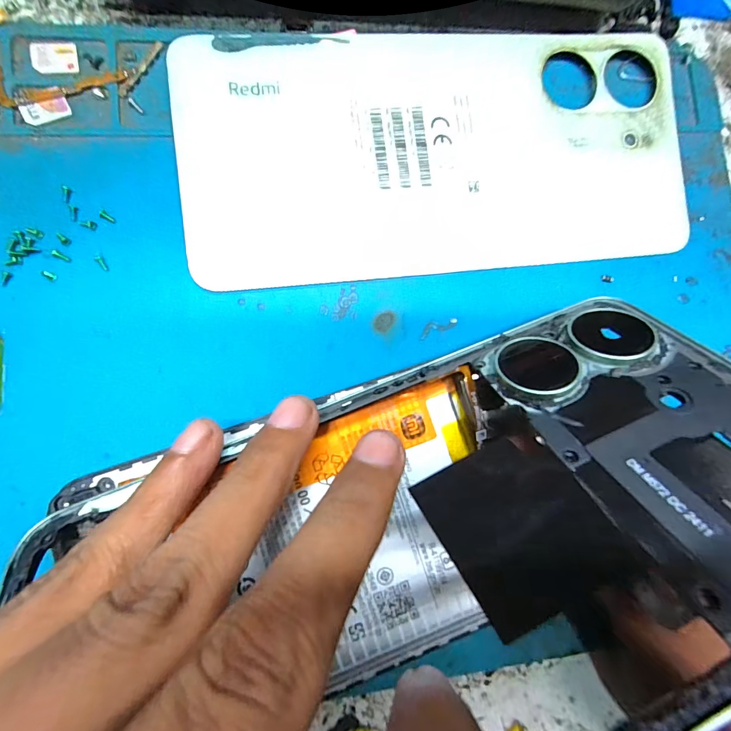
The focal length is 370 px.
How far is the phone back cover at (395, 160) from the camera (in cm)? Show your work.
Opposite edges: (174, 163), (675, 121)
True span ≈ 16.0 cm
Span in the image = √((675 − 174)² + (163 − 121)²) = 503 px
Depth = focal length × true span / span in the image = 370 × 16.0 / 503 = 11.8 cm
